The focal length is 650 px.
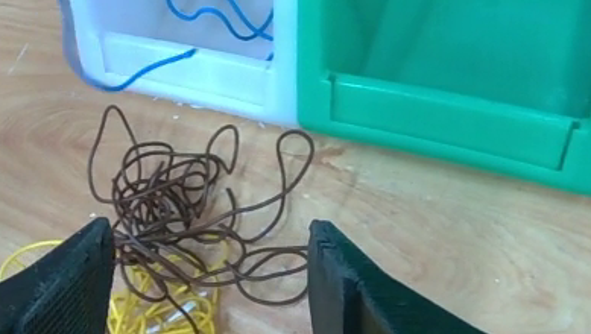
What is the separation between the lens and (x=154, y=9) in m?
0.35

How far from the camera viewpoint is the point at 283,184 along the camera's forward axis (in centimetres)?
30.7

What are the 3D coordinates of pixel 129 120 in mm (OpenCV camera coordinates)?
(-90, -25, 347)

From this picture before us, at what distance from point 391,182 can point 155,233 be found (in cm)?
11.5

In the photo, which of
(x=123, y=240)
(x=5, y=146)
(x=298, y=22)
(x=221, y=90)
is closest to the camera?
(x=298, y=22)

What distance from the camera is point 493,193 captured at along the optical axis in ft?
0.93

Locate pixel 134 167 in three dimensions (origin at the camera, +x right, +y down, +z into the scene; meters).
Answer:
(-0.085, 0.000, 0.337)

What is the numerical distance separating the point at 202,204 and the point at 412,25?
132mm

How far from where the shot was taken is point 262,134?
0.32 metres

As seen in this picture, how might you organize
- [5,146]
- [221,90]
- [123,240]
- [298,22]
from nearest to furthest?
[298,22], [221,90], [123,240], [5,146]

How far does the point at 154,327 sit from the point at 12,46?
0.676ft

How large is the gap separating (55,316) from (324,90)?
0.19m

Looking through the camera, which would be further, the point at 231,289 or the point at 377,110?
the point at 231,289

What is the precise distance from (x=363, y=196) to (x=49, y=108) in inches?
7.50

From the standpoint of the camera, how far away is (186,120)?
33.7 centimetres

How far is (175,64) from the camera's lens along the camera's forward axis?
30.0cm

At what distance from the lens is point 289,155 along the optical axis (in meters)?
0.31

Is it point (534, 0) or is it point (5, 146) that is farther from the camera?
point (5, 146)

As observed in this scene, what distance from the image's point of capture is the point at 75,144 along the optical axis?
351 millimetres

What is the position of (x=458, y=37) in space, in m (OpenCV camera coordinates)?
(0.074, -0.060, 0.309)

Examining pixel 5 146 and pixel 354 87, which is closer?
pixel 354 87

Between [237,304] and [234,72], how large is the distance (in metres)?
0.10

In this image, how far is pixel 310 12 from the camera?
25.4 cm
